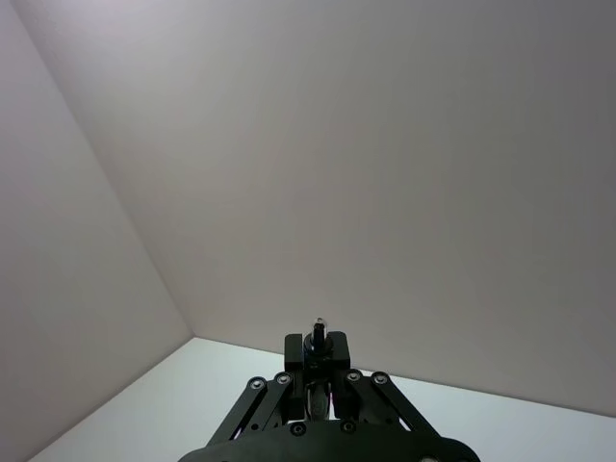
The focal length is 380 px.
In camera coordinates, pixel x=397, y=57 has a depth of 36.2 cm.
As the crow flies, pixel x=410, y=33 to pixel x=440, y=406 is 44.5 cm.
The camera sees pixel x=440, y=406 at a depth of 49.4 cm.
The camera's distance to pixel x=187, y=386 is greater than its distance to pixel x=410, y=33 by 43.8 cm.
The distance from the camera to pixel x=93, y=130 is 82.3 cm.
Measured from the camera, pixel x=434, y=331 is 49.4 cm away.
